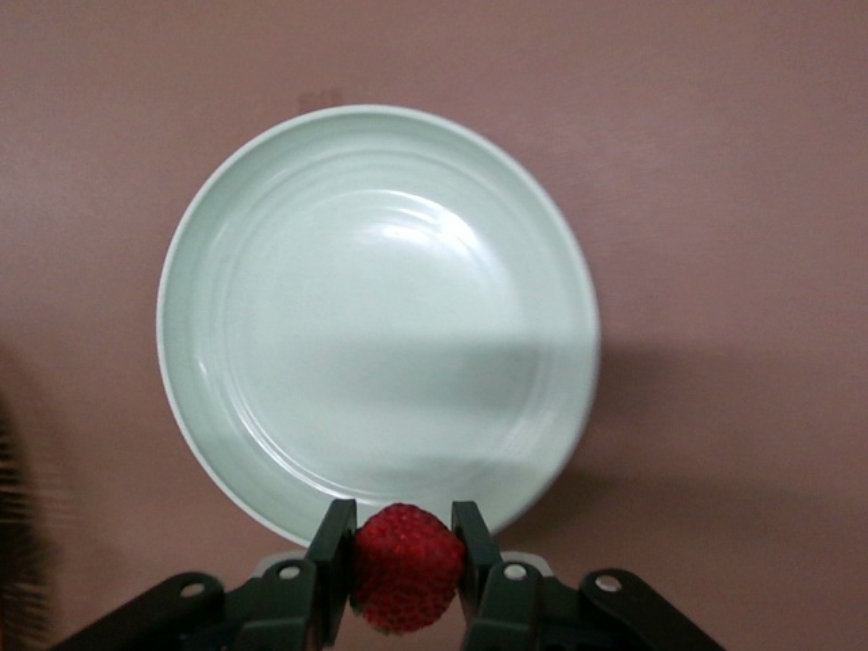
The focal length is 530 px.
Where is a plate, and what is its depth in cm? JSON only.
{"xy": [377, 331], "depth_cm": 24.2}
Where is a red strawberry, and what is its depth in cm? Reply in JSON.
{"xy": [408, 559], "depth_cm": 13.3}
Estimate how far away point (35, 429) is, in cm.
29.2
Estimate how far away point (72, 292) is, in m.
0.28
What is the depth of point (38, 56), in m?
0.27
